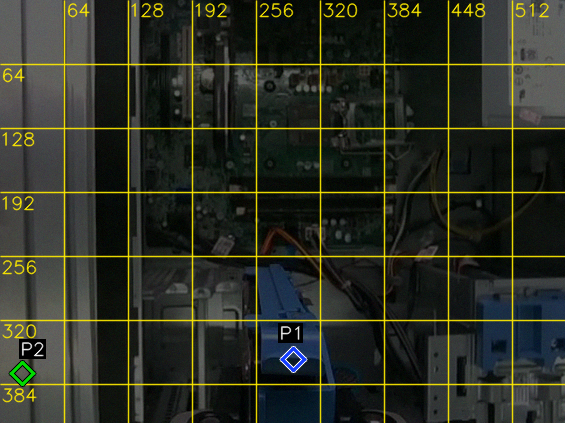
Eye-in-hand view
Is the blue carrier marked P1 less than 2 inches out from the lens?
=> No.
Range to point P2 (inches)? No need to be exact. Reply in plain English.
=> Roughly 17 inches.
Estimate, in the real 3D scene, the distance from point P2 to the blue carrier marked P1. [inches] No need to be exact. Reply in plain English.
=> I get 17 inches.
